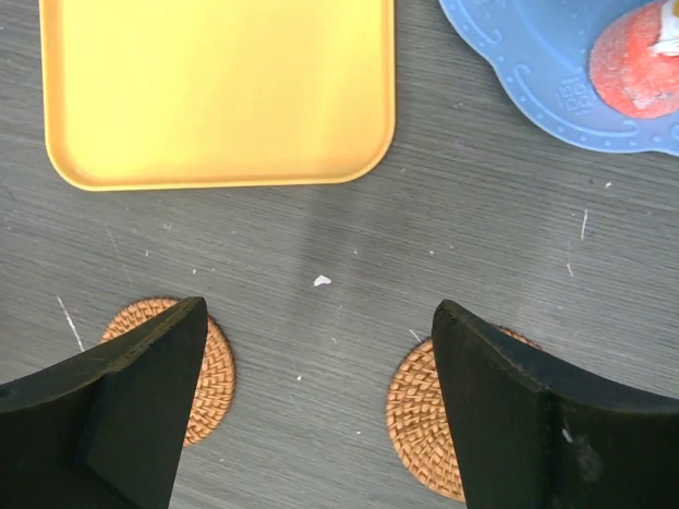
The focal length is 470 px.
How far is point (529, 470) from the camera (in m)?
0.08
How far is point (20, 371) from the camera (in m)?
0.33
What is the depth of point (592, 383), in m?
0.08
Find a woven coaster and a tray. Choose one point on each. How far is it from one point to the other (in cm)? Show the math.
Woven coaster: pixel (214, 394), depth ≈ 30.1 cm
Tray: pixel (220, 84), depth ≈ 28.9 cm
Difference across the image ≈ 19.4 cm
Depth difference = 30.1 − 28.9 = 1.2 cm
Total distance = √(difference across the image² + depth difference²) = √(19.4² + 1.2²) = 19.4 cm
